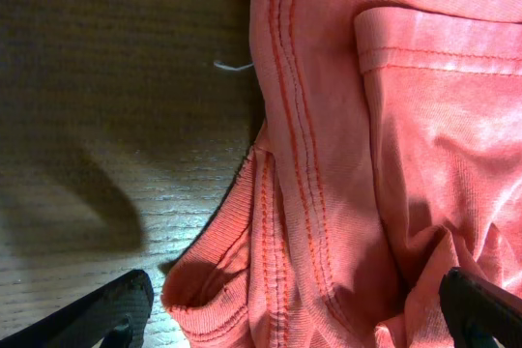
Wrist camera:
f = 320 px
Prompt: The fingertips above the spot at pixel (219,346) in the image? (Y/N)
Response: Y

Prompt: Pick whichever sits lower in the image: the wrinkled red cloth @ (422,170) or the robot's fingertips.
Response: the robot's fingertips

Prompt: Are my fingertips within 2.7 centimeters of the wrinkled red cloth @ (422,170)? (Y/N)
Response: N

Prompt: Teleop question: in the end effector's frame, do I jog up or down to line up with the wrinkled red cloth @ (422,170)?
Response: up

